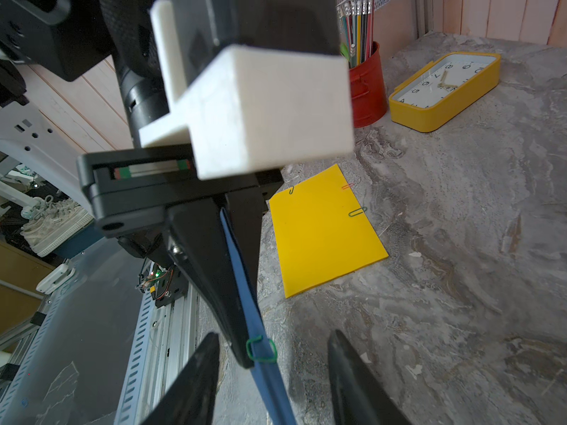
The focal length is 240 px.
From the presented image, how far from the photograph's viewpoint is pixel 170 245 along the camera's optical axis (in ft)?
0.331

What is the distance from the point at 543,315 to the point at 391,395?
0.150 metres

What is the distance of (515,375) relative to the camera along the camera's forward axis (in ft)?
0.679

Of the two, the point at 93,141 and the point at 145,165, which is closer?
the point at 145,165

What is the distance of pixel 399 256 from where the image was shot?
30.8 centimetres

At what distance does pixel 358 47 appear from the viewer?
0.428m

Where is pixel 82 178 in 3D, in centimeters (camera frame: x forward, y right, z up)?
(8.4, -7.4, 1.2)

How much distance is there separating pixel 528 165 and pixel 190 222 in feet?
1.318

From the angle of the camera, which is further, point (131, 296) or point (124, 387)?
point (131, 296)

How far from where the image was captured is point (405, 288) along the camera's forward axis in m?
0.284

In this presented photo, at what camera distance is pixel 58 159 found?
1.007 ft

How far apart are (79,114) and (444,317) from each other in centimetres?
84.6

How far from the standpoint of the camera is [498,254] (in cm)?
26.2

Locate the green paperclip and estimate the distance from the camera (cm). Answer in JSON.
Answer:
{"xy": [262, 350], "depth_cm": 10.2}

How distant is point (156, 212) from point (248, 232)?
0.125 feet

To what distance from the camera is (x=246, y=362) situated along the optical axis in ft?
0.342

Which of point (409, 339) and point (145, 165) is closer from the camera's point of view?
point (145, 165)

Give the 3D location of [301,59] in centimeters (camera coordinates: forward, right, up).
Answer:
(4.7, 0.3, 2.8)
